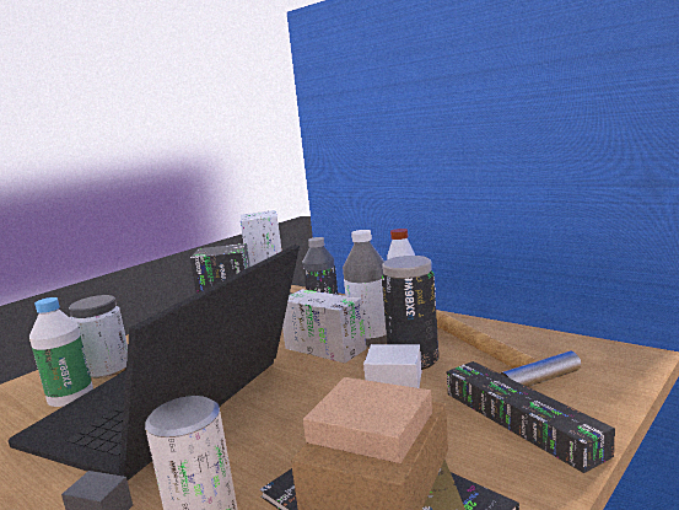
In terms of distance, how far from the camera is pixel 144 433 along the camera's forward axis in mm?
593

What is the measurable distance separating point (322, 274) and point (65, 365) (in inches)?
18.42

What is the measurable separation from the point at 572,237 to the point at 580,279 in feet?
0.25

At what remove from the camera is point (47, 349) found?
761mm

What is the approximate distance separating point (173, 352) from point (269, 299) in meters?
0.19

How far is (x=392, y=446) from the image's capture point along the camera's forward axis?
45.4cm

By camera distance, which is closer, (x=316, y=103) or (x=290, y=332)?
(x=290, y=332)

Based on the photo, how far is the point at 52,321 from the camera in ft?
2.52

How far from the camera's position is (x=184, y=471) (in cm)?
46.7

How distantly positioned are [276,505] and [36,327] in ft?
1.50

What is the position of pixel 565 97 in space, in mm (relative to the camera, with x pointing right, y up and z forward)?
(377, 262, 959)

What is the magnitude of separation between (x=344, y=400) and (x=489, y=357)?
0.36 metres

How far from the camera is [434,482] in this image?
51.1 cm

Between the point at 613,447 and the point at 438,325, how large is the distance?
0.38m

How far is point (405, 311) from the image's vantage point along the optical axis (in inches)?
30.02

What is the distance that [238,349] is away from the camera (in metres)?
0.73

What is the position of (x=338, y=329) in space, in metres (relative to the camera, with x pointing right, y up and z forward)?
(-0.002, -0.111, 0.823)

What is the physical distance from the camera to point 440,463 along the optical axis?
1.735 ft

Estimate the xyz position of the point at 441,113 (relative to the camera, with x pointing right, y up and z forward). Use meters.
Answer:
(0.199, 0.276, 1.112)
